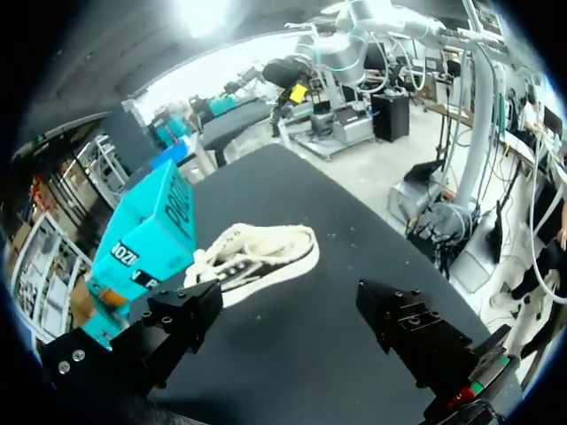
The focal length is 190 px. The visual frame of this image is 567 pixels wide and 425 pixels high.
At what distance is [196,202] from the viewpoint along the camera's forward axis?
0.586 meters

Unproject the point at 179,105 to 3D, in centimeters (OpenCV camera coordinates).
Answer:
(-299.5, -306.2, 378.7)

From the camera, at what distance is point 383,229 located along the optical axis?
0.323 meters

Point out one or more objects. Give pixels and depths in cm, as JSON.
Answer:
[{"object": "shoebox", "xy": [146, 240], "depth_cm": 30.4}, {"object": "shoe", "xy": [258, 257], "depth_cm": 25.5}]

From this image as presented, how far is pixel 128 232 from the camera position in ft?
1.577

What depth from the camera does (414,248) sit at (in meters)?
0.276

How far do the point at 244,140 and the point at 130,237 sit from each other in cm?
306.5

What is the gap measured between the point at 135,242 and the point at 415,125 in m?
3.151

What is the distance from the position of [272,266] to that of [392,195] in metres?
0.994

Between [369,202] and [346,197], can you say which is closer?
[346,197]

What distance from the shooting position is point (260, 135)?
2989 millimetres

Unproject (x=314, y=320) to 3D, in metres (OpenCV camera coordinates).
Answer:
(0.037, 0.154, 0.249)

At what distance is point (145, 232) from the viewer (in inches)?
11.63

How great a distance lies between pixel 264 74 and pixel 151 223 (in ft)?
1.389

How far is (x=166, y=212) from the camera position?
0.358 meters

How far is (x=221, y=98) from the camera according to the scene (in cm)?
217.5

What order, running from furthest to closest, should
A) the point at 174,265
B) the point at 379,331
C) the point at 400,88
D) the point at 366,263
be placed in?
1. the point at 400,88
2. the point at 174,265
3. the point at 366,263
4. the point at 379,331

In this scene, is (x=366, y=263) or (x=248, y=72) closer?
(x=366, y=263)
